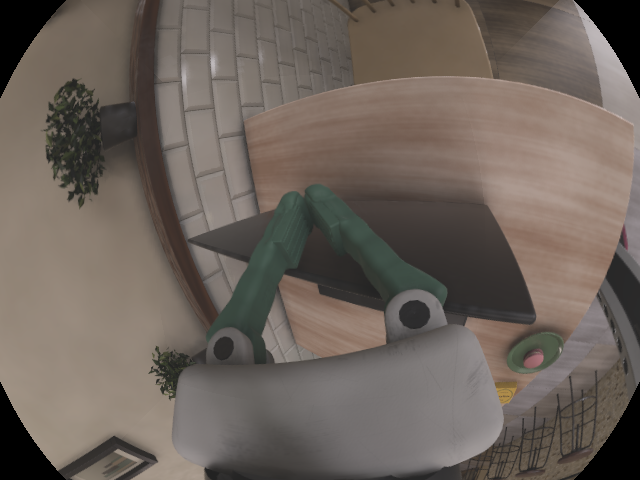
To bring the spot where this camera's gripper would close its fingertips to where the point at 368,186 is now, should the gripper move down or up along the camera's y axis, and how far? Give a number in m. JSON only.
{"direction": "up", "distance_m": 0.063}

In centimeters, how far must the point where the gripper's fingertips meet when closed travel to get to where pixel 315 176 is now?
25.9

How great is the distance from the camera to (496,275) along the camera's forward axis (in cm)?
7.6

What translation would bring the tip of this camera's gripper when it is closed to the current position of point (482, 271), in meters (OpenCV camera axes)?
(0.089, 0.038, -0.051)

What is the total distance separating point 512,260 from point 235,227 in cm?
28.4

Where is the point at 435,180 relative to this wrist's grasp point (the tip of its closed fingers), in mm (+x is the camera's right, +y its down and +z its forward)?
(167, -61, 121)

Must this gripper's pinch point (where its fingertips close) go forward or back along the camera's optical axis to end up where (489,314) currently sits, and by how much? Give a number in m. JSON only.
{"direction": "back", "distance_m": 0.075}

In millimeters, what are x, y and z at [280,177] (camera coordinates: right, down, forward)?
(-84, -132, 428)

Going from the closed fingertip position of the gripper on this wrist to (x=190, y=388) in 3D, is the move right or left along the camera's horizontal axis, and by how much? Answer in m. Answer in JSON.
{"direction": "left", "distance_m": 0.029}

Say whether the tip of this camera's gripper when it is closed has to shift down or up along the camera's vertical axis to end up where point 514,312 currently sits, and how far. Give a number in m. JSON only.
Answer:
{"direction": "down", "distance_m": 0.049}

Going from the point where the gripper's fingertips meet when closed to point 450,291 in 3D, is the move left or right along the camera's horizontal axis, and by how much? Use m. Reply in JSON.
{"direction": "right", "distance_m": 0.063}

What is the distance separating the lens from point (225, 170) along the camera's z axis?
434 mm

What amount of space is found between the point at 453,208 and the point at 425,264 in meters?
0.15

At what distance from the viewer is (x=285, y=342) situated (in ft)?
2.35

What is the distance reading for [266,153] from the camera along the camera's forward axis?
0.42 metres

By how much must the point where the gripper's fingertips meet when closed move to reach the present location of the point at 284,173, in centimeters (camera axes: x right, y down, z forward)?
(-6.6, -11.6, 28.3)

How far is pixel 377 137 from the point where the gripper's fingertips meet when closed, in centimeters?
21.4

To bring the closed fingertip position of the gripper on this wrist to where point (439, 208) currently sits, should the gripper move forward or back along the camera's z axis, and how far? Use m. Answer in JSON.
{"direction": "forward", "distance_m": 0.082}

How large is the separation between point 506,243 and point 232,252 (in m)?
0.21

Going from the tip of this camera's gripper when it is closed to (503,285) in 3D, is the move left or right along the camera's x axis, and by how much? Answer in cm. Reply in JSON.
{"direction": "right", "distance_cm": 9.0}
